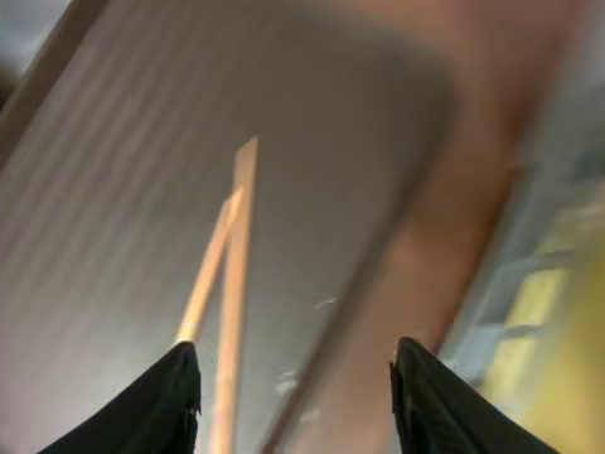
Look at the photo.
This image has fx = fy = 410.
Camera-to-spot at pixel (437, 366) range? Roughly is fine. ~81 millimetres
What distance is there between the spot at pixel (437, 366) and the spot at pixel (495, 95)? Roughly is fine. ~271 millimetres
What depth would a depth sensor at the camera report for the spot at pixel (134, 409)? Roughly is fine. ~62 millimetres
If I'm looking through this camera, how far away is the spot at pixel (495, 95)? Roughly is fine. ~296 millimetres
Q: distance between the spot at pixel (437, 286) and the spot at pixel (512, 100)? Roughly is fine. ~144 millimetres
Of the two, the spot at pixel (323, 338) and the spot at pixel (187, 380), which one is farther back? The spot at pixel (323, 338)
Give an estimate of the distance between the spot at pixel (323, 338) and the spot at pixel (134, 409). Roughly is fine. ~225 millimetres
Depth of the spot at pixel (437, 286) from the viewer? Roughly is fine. ~282 millimetres
